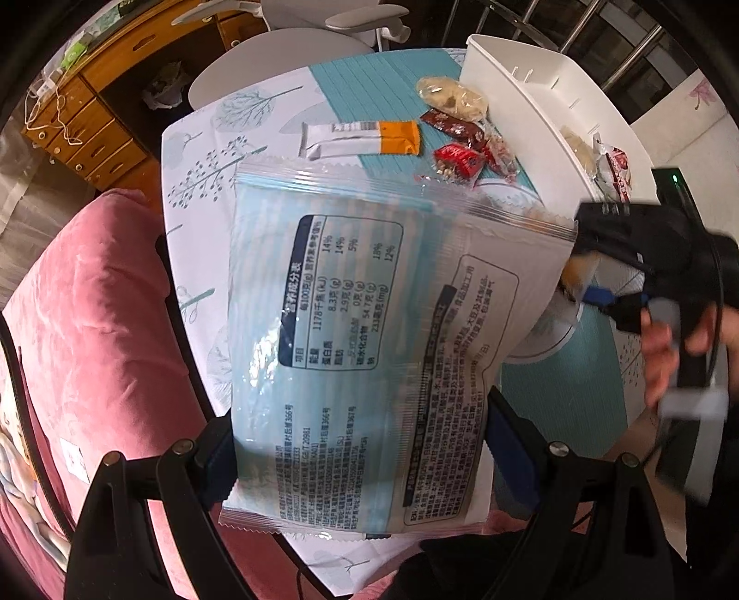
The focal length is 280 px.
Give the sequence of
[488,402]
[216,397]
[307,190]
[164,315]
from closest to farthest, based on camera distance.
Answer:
[307,190] → [488,402] → [216,397] → [164,315]

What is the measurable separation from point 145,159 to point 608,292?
1583 mm

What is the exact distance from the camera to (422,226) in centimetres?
8.0

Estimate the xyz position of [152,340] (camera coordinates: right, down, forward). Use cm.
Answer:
(-44.6, 5.7, 46.9)

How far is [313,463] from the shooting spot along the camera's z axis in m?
0.082

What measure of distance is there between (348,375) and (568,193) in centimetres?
29.8

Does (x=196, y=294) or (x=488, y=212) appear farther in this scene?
(x=196, y=294)

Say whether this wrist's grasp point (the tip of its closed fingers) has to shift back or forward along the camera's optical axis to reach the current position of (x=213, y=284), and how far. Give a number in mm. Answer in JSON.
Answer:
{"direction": "forward", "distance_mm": 120}

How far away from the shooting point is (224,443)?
76mm

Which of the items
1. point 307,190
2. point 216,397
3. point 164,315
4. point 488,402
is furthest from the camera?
point 164,315

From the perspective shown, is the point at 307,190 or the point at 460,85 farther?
the point at 460,85

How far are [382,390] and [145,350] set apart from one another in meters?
0.565

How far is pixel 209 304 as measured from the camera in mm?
248

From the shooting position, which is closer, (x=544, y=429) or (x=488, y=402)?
(x=488, y=402)

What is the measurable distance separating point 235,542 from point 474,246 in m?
0.618

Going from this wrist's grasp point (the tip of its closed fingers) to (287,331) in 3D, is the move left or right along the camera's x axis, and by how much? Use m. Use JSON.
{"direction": "left", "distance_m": 0.022}

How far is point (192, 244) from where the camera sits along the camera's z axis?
0.832 ft

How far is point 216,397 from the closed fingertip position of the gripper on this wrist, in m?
0.185

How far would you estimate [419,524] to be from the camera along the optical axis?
86 mm

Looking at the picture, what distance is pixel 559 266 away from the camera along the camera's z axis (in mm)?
86

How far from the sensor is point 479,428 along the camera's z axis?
94 millimetres

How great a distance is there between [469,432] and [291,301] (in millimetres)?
75

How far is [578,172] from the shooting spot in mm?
198

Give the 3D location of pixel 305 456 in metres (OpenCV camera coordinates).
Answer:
(-0.020, 0.046, 0.082)

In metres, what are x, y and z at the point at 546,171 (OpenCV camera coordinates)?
(0.200, -0.159, 0.246)

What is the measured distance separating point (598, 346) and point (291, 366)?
1.176ft

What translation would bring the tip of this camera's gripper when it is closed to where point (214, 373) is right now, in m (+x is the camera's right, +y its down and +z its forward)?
(-0.146, 0.023, 0.110)
